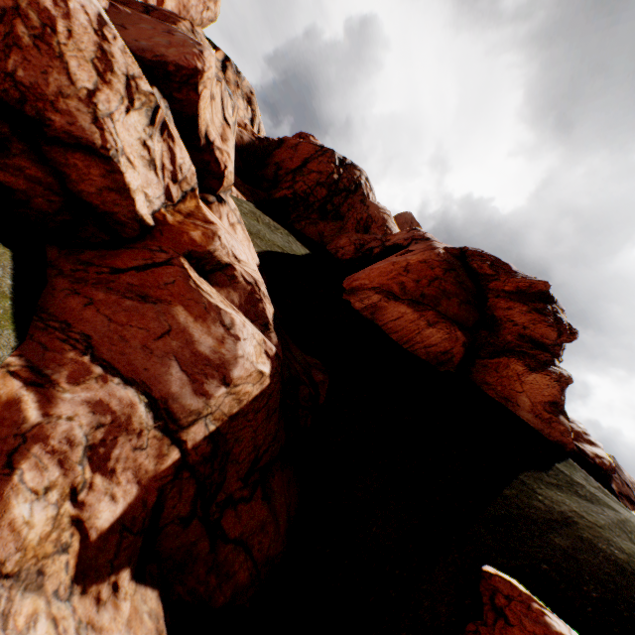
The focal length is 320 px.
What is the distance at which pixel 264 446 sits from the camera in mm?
8492

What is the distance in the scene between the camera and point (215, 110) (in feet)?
41.1

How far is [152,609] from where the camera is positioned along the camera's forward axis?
206 inches

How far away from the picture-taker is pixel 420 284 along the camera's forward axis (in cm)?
1822

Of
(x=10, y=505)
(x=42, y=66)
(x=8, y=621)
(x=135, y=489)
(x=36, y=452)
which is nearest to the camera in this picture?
(x=8, y=621)

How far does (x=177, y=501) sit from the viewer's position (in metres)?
6.30

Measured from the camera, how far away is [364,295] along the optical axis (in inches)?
752

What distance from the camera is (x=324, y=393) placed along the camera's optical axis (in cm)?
1219

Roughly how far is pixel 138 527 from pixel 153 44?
1287cm

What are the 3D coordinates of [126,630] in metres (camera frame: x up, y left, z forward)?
(-4.74, 2.89, 4.81)

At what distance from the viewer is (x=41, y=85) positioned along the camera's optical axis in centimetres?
682

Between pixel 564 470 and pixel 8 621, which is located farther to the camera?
pixel 564 470

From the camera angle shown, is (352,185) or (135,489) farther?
(352,185)

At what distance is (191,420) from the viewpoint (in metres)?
6.68

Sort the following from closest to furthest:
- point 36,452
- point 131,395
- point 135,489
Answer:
point 36,452, point 135,489, point 131,395

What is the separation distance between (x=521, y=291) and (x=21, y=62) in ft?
69.1

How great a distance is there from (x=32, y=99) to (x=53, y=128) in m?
0.56

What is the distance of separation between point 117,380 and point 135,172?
5.65 metres

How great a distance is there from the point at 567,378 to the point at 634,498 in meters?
5.55

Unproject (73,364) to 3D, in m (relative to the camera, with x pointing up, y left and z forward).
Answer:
(-0.90, 4.65, 6.06)

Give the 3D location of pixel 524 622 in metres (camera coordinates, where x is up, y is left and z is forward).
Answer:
(-6.90, -4.68, 7.18)

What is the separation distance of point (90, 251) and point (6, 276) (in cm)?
192

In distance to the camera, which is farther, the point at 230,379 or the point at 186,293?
the point at 186,293
